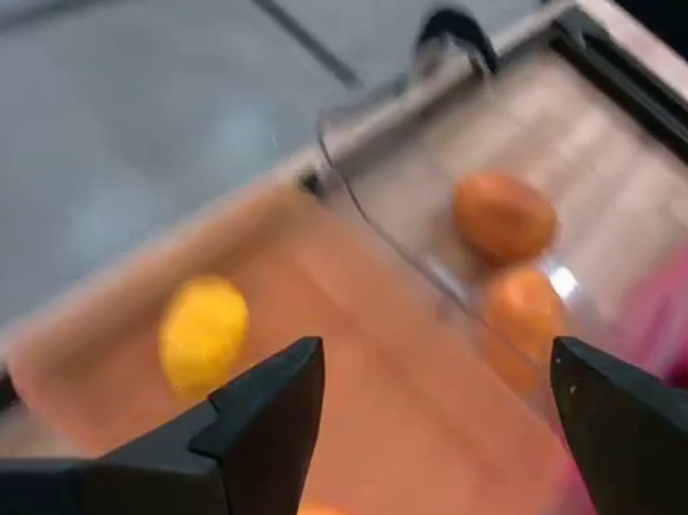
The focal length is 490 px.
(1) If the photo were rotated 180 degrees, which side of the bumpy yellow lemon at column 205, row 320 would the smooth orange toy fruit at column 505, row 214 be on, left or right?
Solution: left
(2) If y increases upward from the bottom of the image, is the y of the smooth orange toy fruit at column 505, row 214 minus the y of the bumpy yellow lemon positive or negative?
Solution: positive
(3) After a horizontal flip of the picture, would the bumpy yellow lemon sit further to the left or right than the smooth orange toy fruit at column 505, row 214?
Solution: right
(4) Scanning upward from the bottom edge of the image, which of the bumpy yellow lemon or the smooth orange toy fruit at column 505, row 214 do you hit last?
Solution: the smooth orange toy fruit
